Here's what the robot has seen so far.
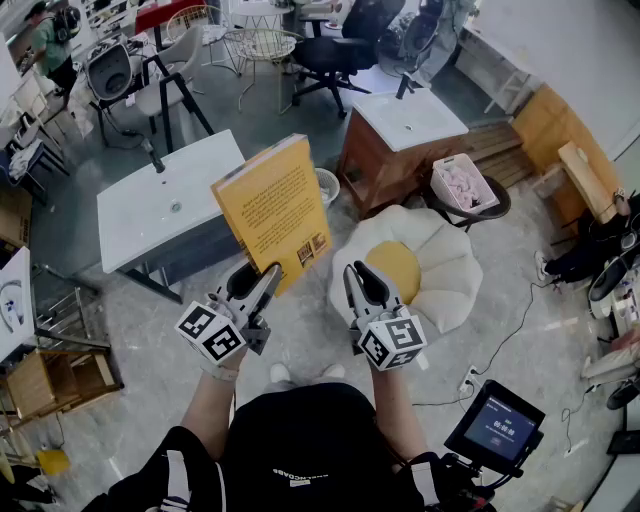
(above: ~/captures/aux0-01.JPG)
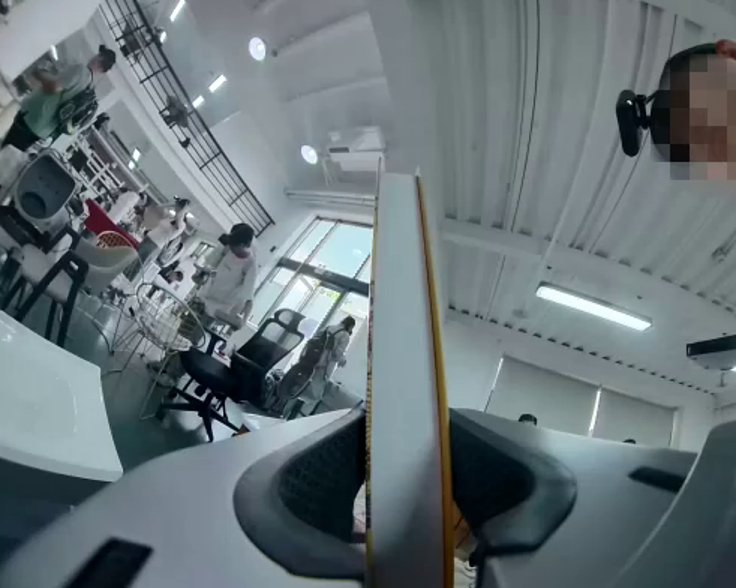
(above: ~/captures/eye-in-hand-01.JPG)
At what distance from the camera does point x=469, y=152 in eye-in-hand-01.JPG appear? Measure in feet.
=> approx. 5.5 feet
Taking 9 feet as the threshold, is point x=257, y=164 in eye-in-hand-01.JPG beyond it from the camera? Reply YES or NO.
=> YES
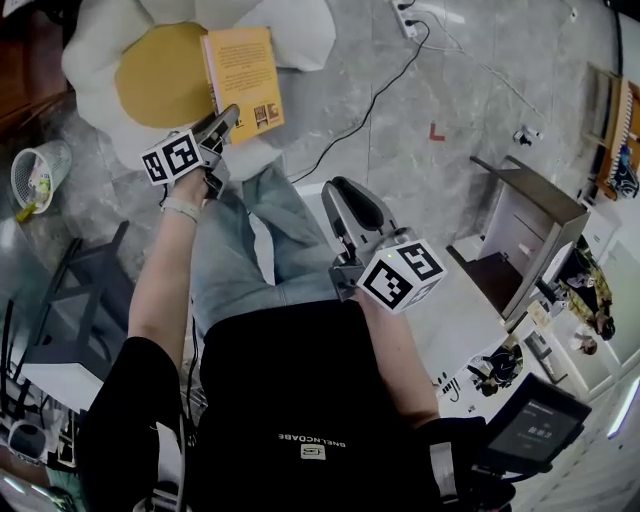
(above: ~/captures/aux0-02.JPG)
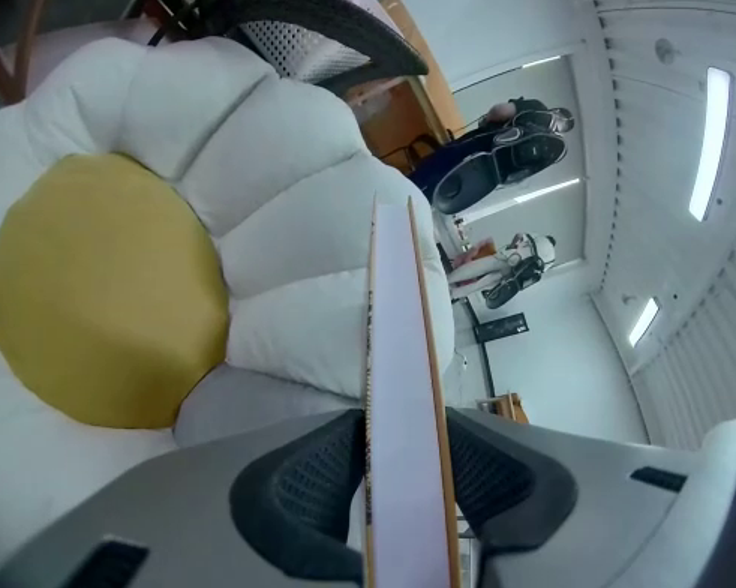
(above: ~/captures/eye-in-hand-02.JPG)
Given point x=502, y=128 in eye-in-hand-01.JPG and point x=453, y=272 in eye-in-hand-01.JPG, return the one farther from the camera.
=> point x=453, y=272 in eye-in-hand-01.JPG
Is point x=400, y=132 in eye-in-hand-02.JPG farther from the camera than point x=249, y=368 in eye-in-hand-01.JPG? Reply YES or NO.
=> YES
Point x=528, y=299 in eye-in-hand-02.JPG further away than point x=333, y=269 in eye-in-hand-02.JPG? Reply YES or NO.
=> YES
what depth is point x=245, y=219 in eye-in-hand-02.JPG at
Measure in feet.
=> approx. 1.3 feet
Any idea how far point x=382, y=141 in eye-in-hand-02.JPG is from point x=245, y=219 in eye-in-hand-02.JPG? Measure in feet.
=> approx. 8.1 feet
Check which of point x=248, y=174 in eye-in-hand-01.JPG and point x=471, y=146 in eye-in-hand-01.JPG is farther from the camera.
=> point x=248, y=174 in eye-in-hand-01.JPG
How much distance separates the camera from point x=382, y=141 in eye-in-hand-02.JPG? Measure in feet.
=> approx. 7.5 feet
